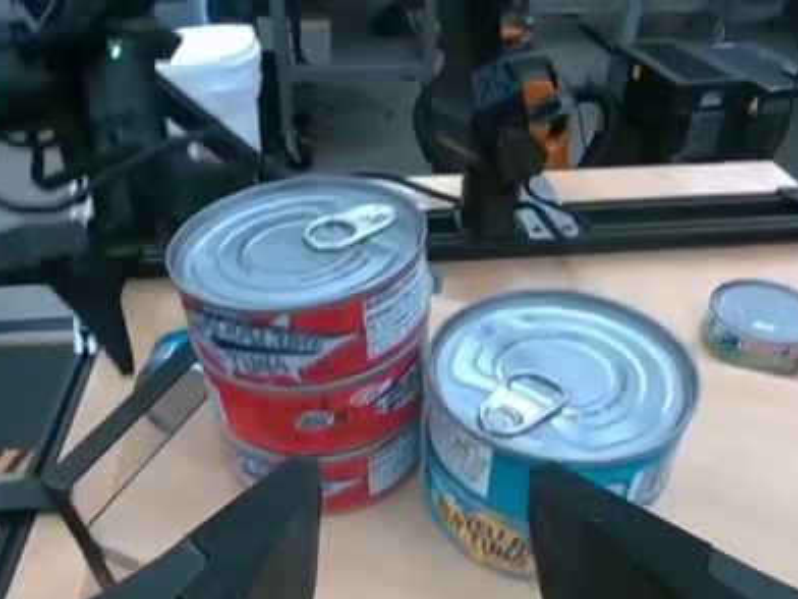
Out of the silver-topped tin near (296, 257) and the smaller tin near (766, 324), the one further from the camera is the smaller tin.
